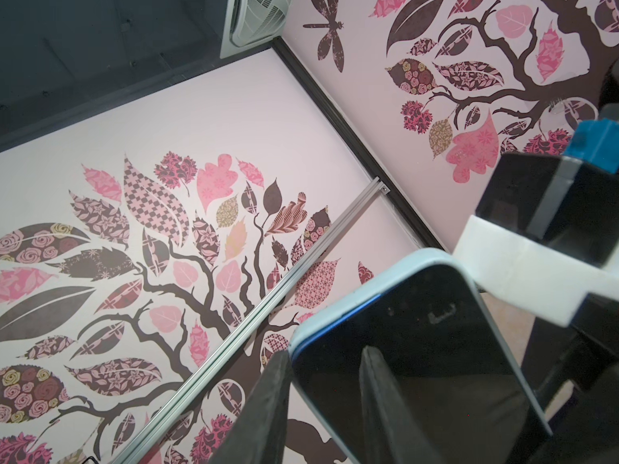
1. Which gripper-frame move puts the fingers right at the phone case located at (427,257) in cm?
Right: 4 cm, up: 3 cm, forward: 2 cm.
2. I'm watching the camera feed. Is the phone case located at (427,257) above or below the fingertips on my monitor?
Above.
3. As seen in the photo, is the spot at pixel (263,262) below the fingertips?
No.
